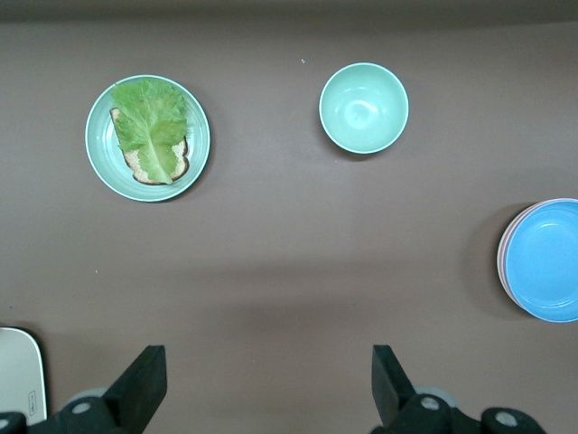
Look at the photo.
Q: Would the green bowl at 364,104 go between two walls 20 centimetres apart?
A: Yes
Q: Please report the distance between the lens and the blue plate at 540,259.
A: 57.8 centimetres
